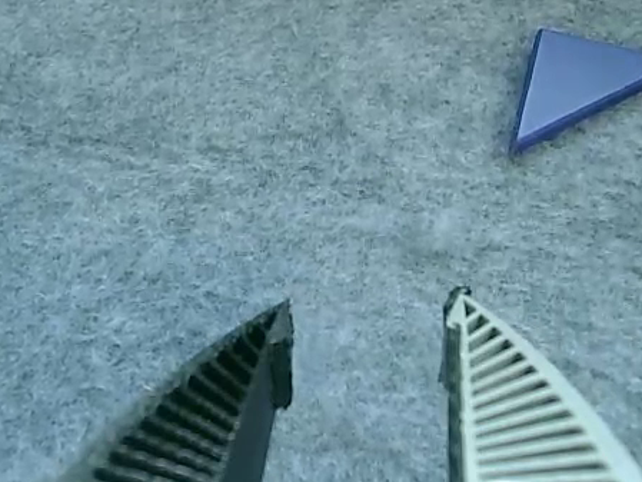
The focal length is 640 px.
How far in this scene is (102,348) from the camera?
0.641 ft

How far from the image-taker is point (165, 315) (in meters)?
0.20

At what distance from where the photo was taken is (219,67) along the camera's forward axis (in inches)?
9.18

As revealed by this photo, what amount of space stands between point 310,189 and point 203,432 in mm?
127

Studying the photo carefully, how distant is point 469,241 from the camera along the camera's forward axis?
0.665 ft

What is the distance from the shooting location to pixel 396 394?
18.5 cm

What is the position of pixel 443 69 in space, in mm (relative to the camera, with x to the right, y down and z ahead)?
(44, -61, 228)

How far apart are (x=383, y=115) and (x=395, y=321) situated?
0.240 feet

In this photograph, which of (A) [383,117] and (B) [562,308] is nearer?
(B) [562,308]

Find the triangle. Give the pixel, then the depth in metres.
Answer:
[578,85], 0.212 metres

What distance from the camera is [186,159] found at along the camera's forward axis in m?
0.22

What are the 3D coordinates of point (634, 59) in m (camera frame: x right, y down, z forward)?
(0.104, -0.061, 0.214)

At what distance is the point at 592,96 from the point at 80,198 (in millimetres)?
172

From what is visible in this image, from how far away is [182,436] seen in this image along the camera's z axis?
0.09 metres

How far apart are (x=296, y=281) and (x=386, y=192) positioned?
0.137 feet

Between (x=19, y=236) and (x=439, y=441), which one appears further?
(x=19, y=236)

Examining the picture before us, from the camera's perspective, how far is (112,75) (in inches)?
9.23

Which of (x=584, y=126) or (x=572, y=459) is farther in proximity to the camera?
(x=584, y=126)
